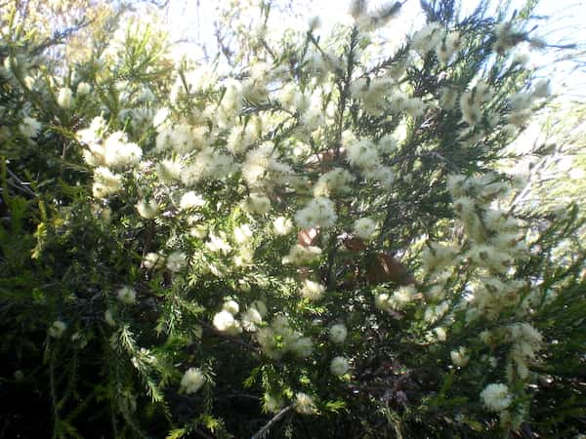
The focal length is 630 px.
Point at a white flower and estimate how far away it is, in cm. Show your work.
Position in the image: (120, 151)
Opposite edges: (104, 141), (140, 160)
Apparent size = sqrt((140 - 104)**2 + (160 - 141)**2) = 41 px
True size ~ 3.2 cm
Depth = focal length * true size / apparent size = 630 * 3.2 / 41 = 49.2 cm
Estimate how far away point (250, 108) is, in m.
0.576
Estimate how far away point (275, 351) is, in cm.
48.3
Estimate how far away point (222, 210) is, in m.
0.529
